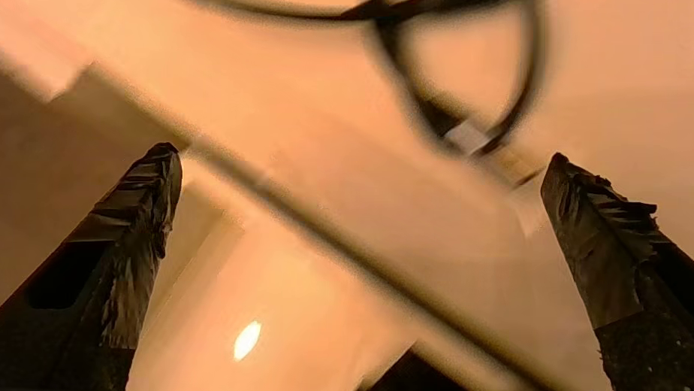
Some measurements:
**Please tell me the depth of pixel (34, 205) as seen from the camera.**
63.8 centimetres

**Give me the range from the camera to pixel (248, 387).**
26.5 centimetres

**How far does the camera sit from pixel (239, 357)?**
26.9 centimetres

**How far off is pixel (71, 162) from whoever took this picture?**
64.3 centimetres

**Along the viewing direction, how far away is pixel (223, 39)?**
15.7 centimetres

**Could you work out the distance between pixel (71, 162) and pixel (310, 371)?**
54.1 centimetres

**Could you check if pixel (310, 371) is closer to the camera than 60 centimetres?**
yes

